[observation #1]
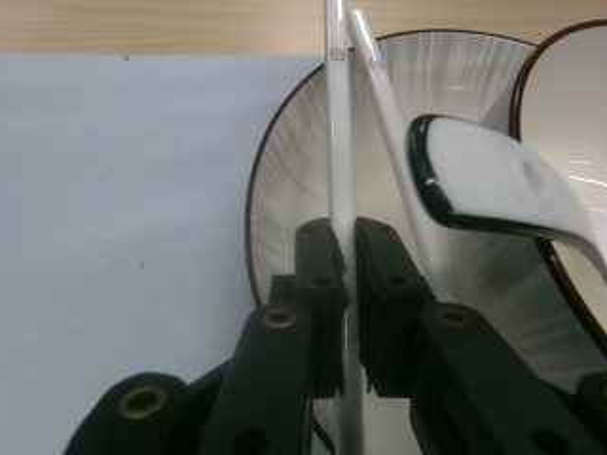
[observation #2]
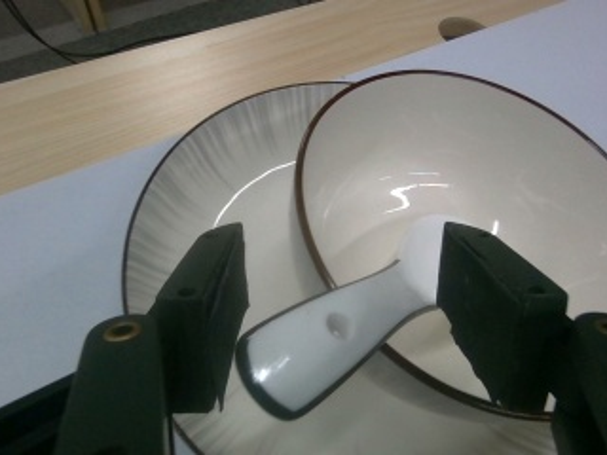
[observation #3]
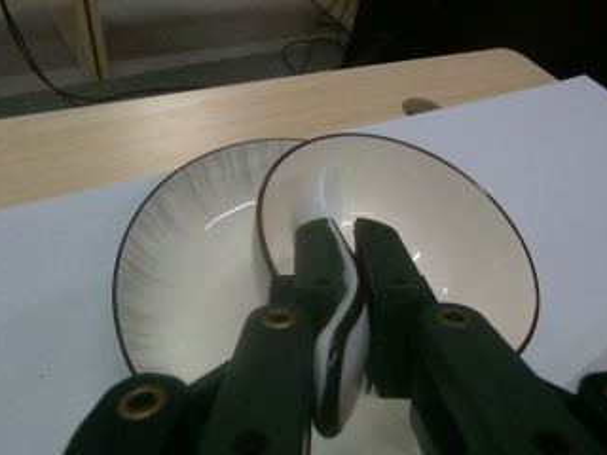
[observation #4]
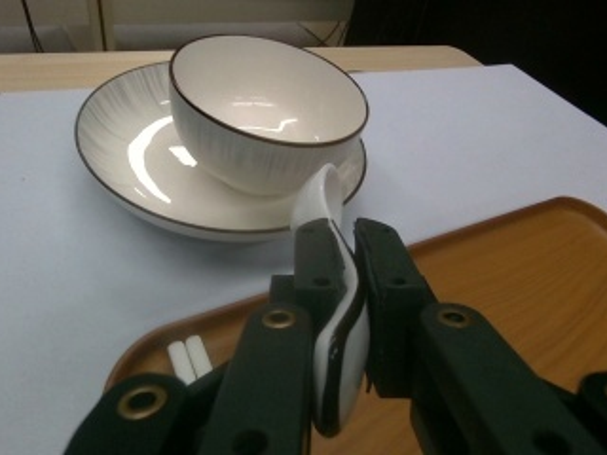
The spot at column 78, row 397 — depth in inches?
6.5 inches.
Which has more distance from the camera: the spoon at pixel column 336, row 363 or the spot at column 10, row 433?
The spot at column 10, row 433.
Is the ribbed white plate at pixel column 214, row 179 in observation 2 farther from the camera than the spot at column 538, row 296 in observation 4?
No.
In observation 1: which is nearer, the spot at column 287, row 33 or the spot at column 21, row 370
The spot at column 21, row 370.
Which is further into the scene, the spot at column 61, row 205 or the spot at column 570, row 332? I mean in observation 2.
The spot at column 61, row 205.
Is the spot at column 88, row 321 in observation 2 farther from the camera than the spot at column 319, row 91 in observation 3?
No.
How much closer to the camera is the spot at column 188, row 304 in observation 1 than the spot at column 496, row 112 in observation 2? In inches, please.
0.9 inches.
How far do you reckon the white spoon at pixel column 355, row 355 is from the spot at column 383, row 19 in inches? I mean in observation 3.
55.6 inches.
